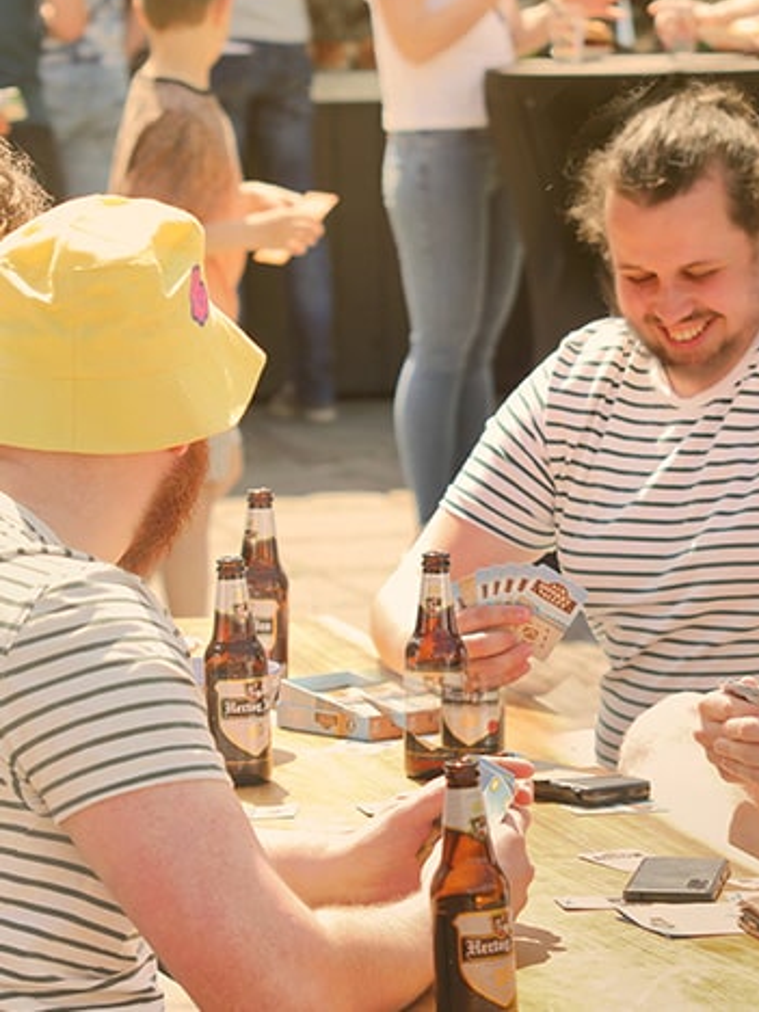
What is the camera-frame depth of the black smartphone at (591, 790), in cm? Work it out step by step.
Edges: (533, 791), (650, 791)
True span parallel to the image plane: about 14.5 cm
Apparent span = 650 - 533 = 117 px
Focal length: about 3840 px
Distance from the camera = focal length * true span / apparent span = 3840 * 14.5 / 117 = 475.9 cm
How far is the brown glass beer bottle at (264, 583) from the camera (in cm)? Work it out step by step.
Edges: (251, 489), (283, 677)
True span parallel to the image plane: about 29.7 cm
Apparent span = sqrt((283 - 251)^2 + (677 - 489)^2) = 191 px
Distance from the camera = focal length * true span / apparent span = 3840 * 29.7 / 191 = 597.1 cm
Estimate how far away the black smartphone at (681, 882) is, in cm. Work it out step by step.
Edges: (628, 879), (727, 879)
True span parallel to the image plane: about 10.7 cm
Apparent span = 727 - 628 = 99 px
Distance from the camera = focal length * true span / apparent span = 3840 * 10.7 / 99 = 415.0 cm
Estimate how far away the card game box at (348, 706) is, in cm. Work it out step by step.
Edges: (278, 696), (438, 718)
True span parallel to the image plane: about 23.0 cm
Apparent span = sqrt((438 - 278)^2 + (718 - 696)^2) = 162 px
Distance from the camera = focal length * true span / apparent span = 3840 * 23.0 / 162 = 545.2 cm
